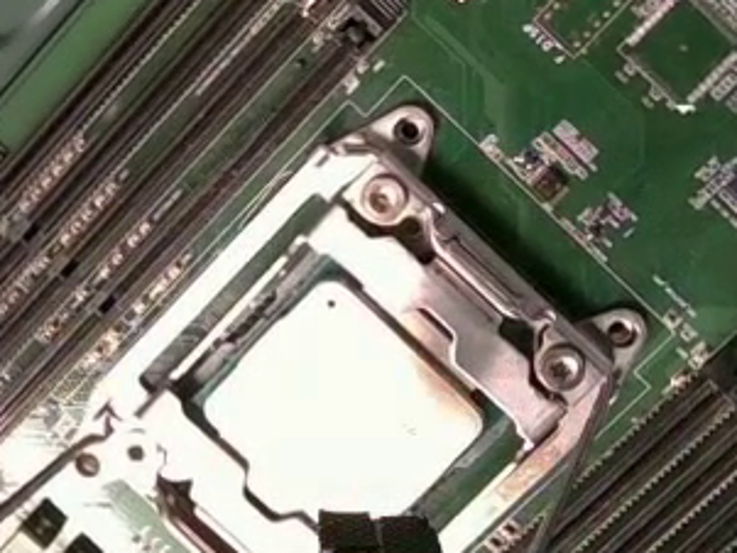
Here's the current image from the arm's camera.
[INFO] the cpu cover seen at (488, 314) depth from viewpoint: 18.3 cm.
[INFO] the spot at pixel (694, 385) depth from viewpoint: 18.8 cm.
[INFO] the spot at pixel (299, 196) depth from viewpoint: 18.4 cm.
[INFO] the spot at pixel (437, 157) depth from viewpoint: 18.3 cm.
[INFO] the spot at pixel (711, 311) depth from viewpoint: 18.8 cm.
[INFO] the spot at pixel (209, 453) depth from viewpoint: 19.1 cm.
